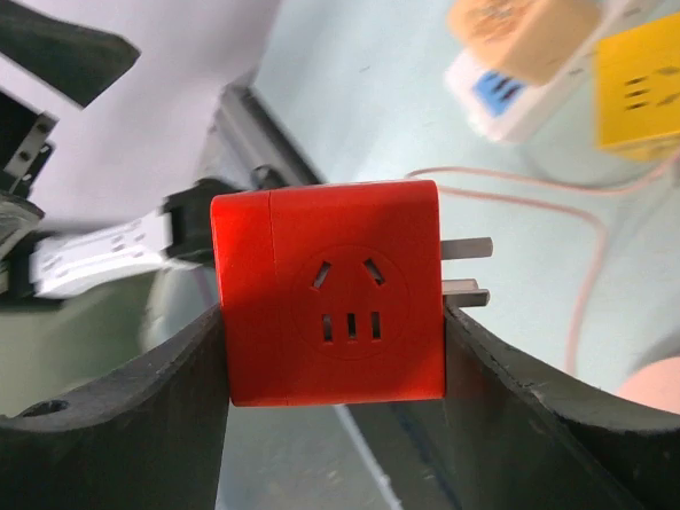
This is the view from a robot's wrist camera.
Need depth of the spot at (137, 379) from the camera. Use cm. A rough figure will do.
9

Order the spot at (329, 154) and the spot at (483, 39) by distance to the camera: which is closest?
spot at (483, 39)

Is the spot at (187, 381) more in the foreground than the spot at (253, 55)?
yep

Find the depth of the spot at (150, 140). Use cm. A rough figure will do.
76

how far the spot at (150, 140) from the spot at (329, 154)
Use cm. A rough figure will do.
37

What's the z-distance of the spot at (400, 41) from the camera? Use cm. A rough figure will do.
46

